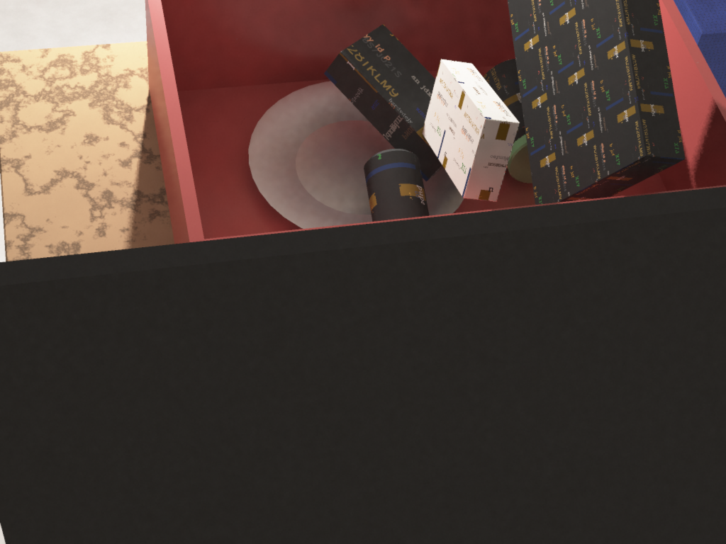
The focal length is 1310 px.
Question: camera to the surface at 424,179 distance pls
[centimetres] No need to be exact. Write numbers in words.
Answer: One hundred forty-nine centimetres.

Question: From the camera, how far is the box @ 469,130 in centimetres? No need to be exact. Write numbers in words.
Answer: One hundred thirty-three centimetres.

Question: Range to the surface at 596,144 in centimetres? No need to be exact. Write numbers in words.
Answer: One hundred thirty-five centimetres.

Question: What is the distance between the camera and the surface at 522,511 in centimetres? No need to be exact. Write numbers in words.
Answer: One hundred thirty-one centimetres.

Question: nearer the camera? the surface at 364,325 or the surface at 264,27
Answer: The surface at 364,325.

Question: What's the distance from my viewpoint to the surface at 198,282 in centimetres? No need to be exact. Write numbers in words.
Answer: Ninety-one centimetres.

